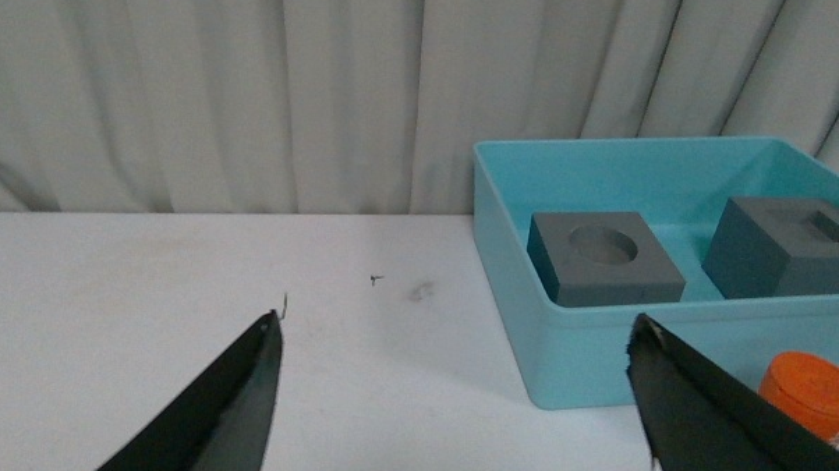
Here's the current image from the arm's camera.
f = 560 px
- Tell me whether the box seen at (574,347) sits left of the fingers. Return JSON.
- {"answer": false}
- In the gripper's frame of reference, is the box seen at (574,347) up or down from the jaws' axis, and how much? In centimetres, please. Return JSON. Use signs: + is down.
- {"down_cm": 18.4}
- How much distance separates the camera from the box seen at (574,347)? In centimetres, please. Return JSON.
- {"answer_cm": 34.9}
